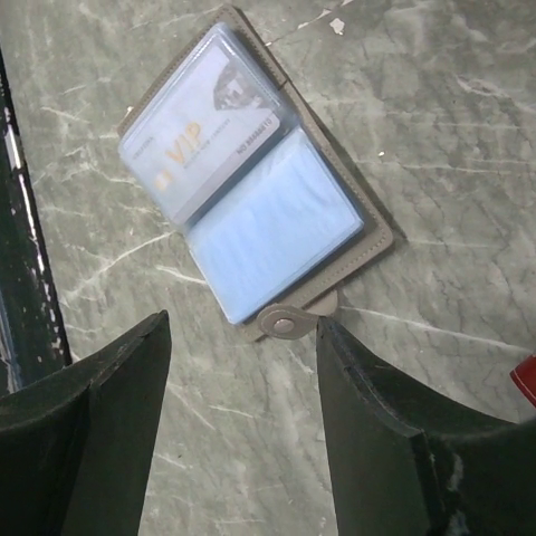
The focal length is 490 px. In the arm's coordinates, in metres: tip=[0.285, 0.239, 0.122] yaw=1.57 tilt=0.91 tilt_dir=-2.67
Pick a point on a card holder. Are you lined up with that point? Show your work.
Card holder: pixel (287, 228)
Spot straight below the gripper: (360, 285)
Offset right in the picture ≈ -0.033 m
Offset up in the picture ≈ 0.028 m
Picture right, in the arm's axes = (cos(yaw), sin(yaw)) = (cos(1.57), sin(1.57)) = (0.001, 1.000)
Picture up, in the arm's axes = (-sin(yaw), cos(yaw)) = (-1.000, 0.001)
Move = offset right × picture right + offset up × picture up = -0.033 × (0.001, 1.000) + 0.028 × (-1.000, 0.001) = (-0.028, -0.033) m
Target = tip + move = (0.285, 0.239) + (-0.028, -0.033) = (0.257, 0.206) m
Distance to move = √((-0.028)² + (-0.033)²) = 0.043 m
Lined up (within 0.02 m)? 0.043 ≥ 0.02, so no
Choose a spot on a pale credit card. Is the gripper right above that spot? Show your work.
Pale credit card: pixel (212, 117)
Spot straight below the gripper: (360, 285)
Offset right in the picture ≈ -0.076 m
Offset up in the picture ≈ 0.086 m
Picture right, in the arm's axes = (cos(yaw), sin(yaw)) = (cos(1.57), sin(1.57)) = (0.001, 1.000)
Picture up, in the arm's axes = (-sin(yaw), cos(yaw)) = (-1.000, 0.001)
Move = offset right × picture right + offset up × picture up = -0.076 × (0.001, 1.000) + 0.086 × (-1.000, 0.001) = (-0.086, -0.076) m
Target = tip + move = (0.285, 0.239) + (-0.086, -0.076) = (0.199, 0.163) m
Distance to move = √((-0.086)² + (-0.076)²) = 0.115 m
Lined up (within 0.02 m)? 0.115 ≥ 0.02, so no
